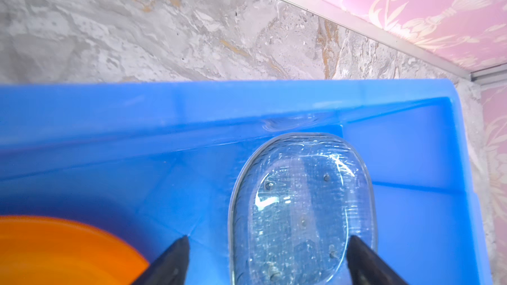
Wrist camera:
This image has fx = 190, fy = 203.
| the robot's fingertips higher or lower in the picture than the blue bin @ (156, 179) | Lower |
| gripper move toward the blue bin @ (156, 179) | Left: 7.2 centimeters / up: 0.9 centimeters / forward: 4.0 centimeters |
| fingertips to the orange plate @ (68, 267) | 9.7 centimeters |
